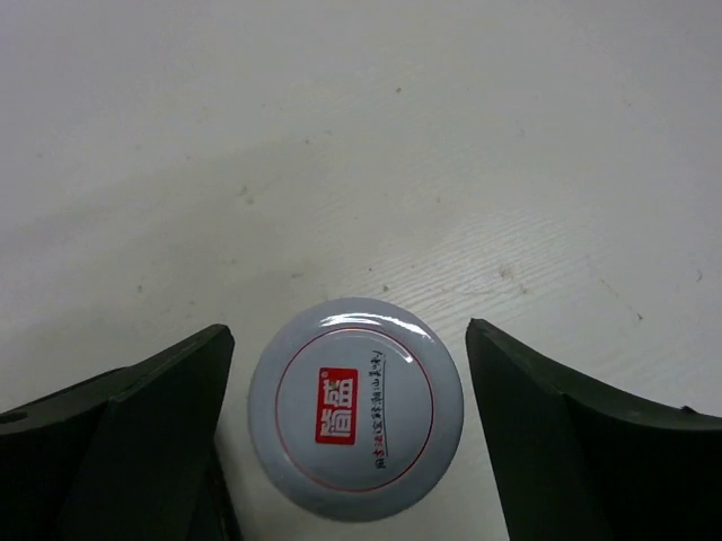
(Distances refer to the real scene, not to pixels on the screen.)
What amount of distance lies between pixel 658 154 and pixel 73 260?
331 mm

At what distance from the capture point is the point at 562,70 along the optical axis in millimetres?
258

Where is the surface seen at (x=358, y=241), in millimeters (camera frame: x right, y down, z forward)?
(-3, -18, 240)

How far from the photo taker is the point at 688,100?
0.813 ft

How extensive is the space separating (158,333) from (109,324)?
29 mm

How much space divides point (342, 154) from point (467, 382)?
0.465 feet

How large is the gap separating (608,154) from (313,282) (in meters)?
0.177

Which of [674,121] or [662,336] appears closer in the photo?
[662,336]

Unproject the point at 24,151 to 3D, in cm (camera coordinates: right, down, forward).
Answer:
(-20.9, -7.6, 27.1)

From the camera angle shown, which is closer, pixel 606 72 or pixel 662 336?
pixel 662 336

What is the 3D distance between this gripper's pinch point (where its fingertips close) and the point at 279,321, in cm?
9.1

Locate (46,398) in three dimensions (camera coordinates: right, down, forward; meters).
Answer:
(-0.159, 0.062, 0.220)

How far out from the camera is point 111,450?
7.9 centimetres

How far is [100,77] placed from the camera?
0.282m

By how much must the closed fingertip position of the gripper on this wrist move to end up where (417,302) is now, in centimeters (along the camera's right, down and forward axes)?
(3.3, -0.5, 8.0)

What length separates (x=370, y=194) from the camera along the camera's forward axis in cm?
24.6

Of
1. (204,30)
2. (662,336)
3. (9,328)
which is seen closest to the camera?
(662,336)

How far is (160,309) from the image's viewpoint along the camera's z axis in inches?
9.37

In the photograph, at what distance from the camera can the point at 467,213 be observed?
9.42 inches

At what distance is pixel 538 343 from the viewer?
21.9 cm

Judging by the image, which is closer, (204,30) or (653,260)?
(653,260)

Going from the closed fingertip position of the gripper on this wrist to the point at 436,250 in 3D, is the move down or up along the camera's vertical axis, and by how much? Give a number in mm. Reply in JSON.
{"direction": "up", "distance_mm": 32}

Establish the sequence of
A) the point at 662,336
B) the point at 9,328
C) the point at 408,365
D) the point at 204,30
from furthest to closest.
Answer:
the point at 204,30, the point at 9,328, the point at 662,336, the point at 408,365

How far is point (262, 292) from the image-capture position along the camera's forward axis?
236 mm

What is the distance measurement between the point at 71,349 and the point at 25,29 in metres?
0.226

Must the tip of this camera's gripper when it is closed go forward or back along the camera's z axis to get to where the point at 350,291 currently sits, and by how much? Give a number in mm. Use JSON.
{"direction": "forward", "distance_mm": 84}

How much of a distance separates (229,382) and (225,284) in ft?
0.170
